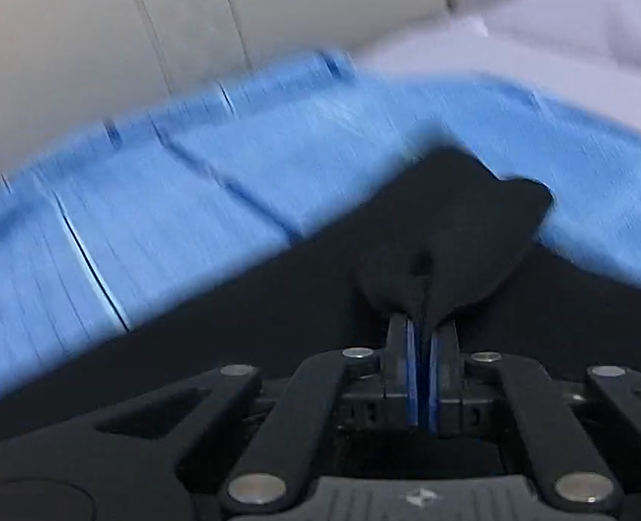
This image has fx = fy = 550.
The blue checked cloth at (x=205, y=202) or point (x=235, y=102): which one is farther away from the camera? Point (x=235, y=102)
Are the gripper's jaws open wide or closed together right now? The jaws are nearly closed, pinching a bunched-up part of the black fabric.
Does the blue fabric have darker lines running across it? Yes, it does.
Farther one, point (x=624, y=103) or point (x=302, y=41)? Point (x=302, y=41)
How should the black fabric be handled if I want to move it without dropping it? Keep a firm pinch on it and lift gently.
